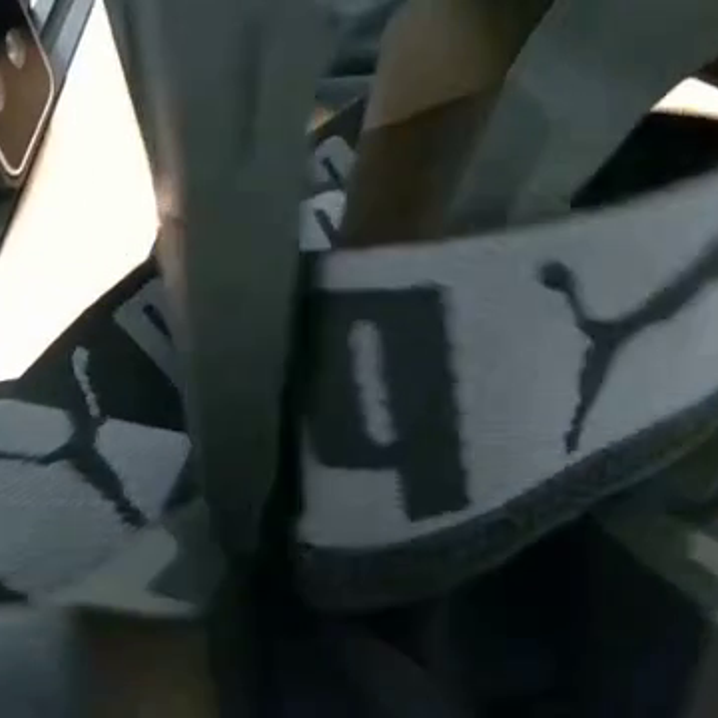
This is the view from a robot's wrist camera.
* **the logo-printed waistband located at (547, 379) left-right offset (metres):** right: 0.009
